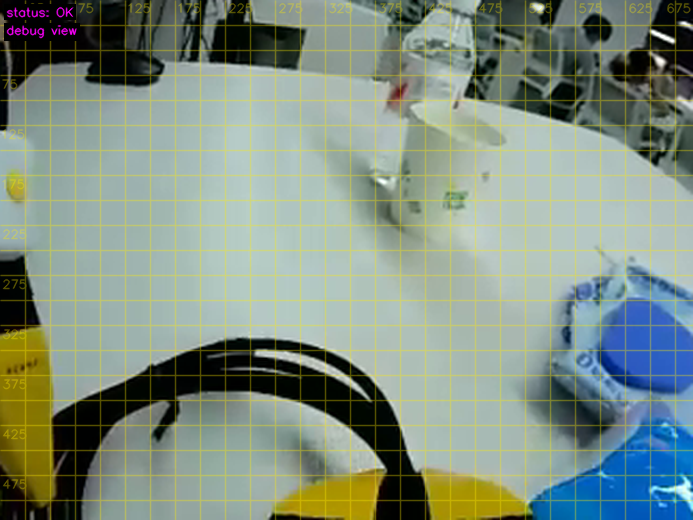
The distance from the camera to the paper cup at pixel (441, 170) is 29.3 centimetres.
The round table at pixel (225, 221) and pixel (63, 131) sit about 21.7 centimetres from each other.
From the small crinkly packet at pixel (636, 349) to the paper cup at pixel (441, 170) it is 17.7 centimetres.
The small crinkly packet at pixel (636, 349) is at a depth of 24.7 centimetres.
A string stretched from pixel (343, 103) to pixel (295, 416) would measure 45.5 centimetres.
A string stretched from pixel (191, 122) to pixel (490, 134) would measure 27.8 centimetres.
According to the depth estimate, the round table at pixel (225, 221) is 29.4 centimetres from the camera.
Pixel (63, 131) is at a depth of 35.2 centimetres.
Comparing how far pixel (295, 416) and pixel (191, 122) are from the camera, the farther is pixel (191, 122).
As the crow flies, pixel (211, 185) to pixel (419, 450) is 23.9 centimetres.
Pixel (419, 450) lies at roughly 18.7 centimetres from the camera.
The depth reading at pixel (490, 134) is 31.2 centimetres.
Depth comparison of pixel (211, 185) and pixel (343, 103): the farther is pixel (343, 103).
